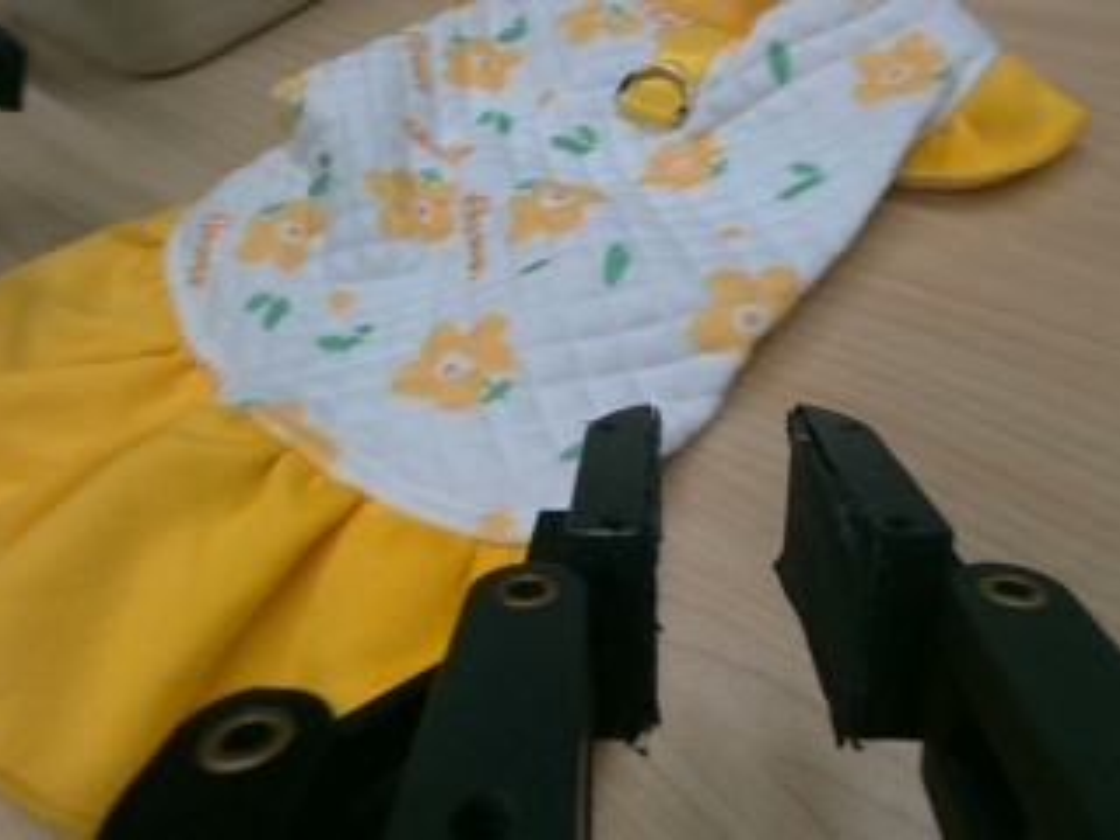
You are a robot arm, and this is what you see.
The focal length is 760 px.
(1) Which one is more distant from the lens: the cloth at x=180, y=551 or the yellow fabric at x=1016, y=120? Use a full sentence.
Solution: Given the cloth at x=180, y=551 and the yellow fabric at x=1016, y=120, the farther one from the lens is the yellow fabric.
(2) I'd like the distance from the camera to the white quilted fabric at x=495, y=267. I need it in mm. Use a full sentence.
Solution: The estimated depth of the white quilted fabric at x=495, y=267 from the camera is 204 millimeters.
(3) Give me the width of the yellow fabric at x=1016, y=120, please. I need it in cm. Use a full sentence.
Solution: Edge to edge, the yellow fabric at x=1016, y=120 spans 2.3 centimeters.
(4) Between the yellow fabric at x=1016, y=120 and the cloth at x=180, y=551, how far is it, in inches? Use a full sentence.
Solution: Going straight from the cloth at x=180, y=551 to the yellow fabric at x=1016, y=120 covers 9.1 inches.
